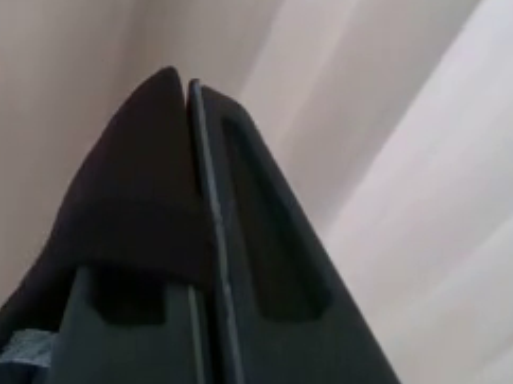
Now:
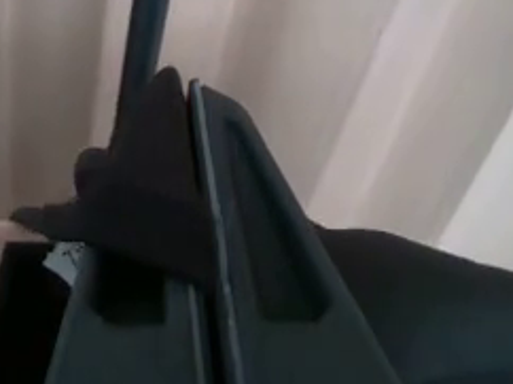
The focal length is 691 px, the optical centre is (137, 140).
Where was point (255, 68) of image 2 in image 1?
out of view
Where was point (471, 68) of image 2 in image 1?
out of view
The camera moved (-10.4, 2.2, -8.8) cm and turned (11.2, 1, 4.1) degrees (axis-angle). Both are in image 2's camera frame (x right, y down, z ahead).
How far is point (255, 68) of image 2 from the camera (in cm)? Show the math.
Same point in image 1: out of view, so can't triangulate
Depth by eye ~ 70.9 cm
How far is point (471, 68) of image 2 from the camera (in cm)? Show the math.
Same point in image 1: out of view, so can't triangulate
Depth by eye ~ 66.5 cm
